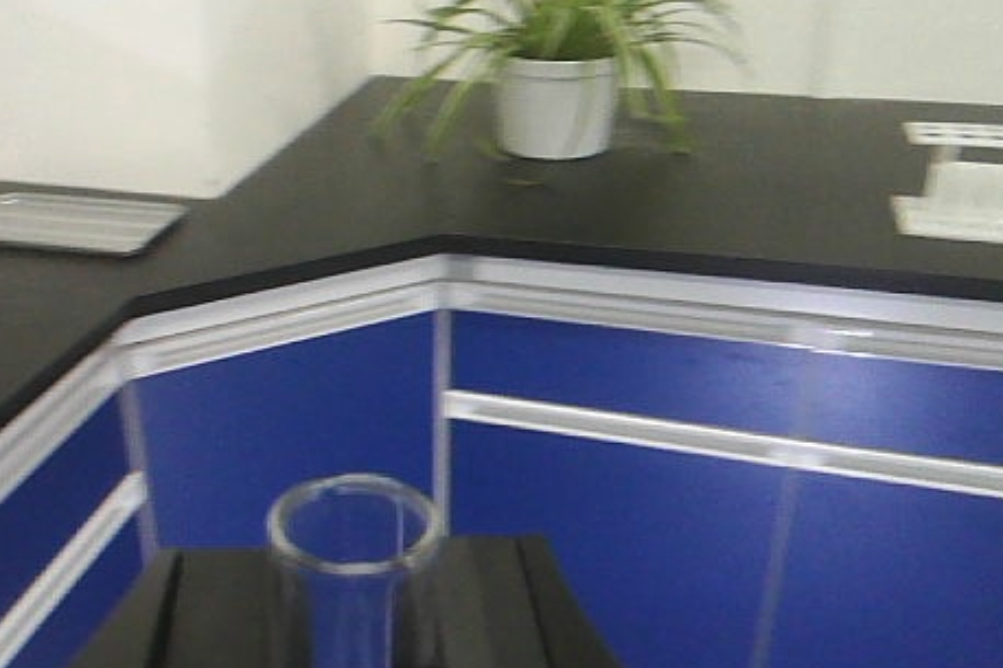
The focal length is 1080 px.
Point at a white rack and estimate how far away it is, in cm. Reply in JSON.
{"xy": [973, 200], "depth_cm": 112.3}
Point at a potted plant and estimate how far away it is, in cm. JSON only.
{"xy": [574, 9], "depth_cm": 127.7}
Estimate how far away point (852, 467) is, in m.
1.160
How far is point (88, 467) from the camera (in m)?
1.030
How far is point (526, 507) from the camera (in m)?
1.309
